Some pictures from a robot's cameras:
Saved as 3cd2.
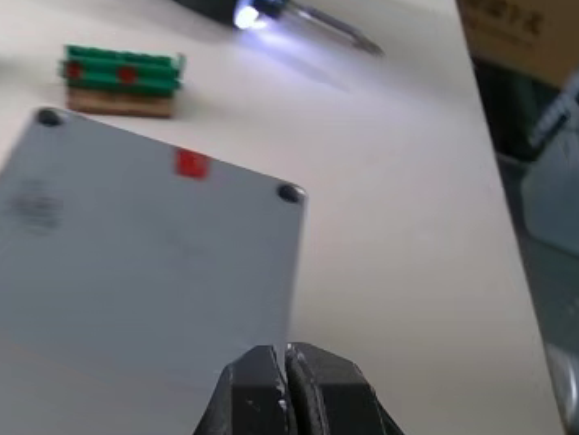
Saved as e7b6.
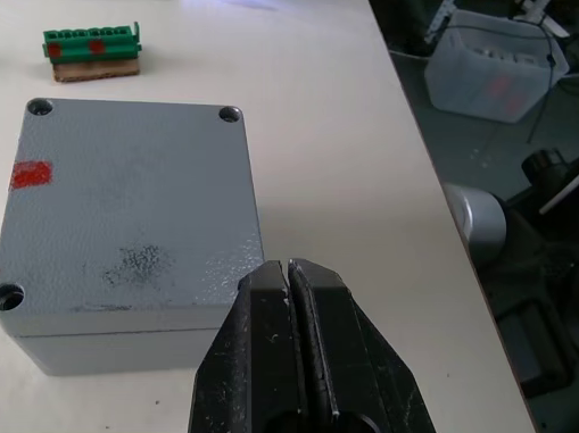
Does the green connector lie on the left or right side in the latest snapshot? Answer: Left.
